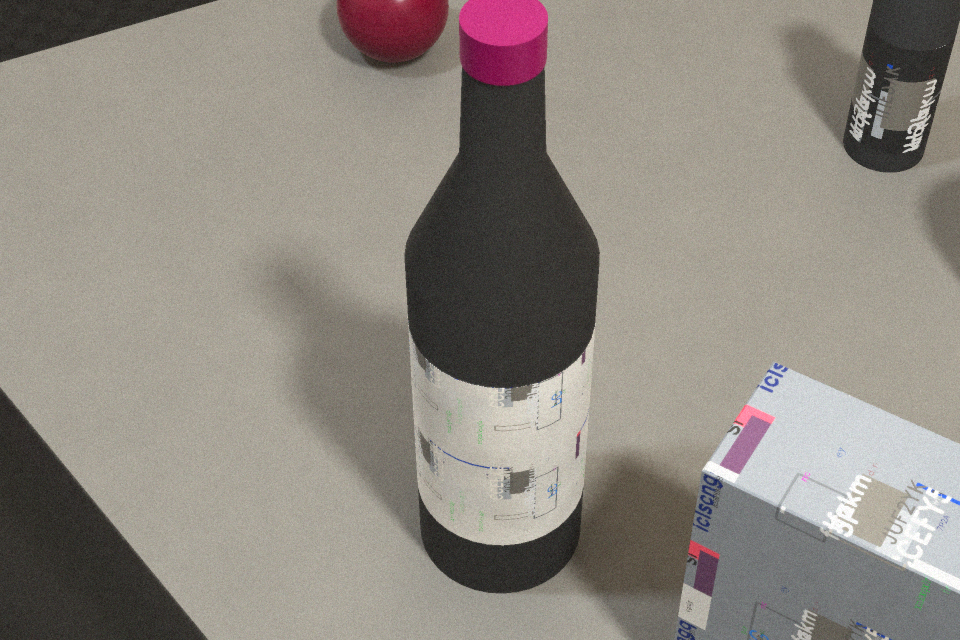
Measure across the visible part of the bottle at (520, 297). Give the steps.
Real size: about 7.3 cm
Edge pixels: (407, 297), (596, 297)
Apparent size = 596 - 407 = 189 px
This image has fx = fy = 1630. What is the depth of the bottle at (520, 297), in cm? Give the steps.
Depth = focal length * real size / apparent size = 1630 * 7.3 / 189 = 63.0 cm
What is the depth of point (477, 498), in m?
0.694
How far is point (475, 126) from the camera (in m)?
0.569
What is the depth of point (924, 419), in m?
0.814
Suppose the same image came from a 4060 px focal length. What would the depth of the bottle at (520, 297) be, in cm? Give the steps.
Depth = focal length * real size / apparent size = 4060 * 7.3 / 189 = 156.8 cm
